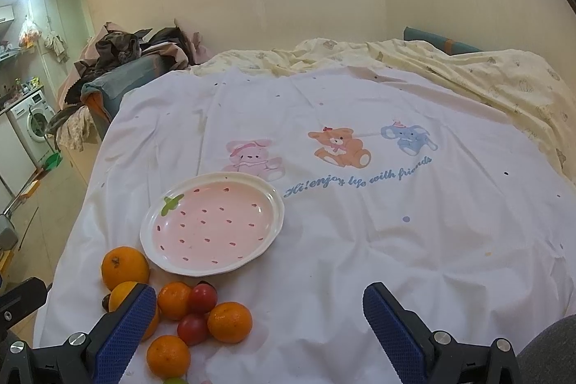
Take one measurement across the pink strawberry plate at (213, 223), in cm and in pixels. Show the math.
True span ≈ 19.6 cm
Edge pixels: (140, 237), (284, 210)
Span in the image = √((284 − 140)² + (237 − 210)²) = 147 px
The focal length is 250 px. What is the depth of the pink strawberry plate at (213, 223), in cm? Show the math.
Depth = focal length × true span / span in the image = 250 × 19.6 / 147 = 33.3 cm
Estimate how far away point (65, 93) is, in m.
0.624
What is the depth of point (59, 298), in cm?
24.6
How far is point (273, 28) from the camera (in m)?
1.328
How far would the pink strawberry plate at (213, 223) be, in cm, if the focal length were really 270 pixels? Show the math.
Depth = focal length × true span / span in the image = 270 × 19.6 / 147 = 36.0 cm
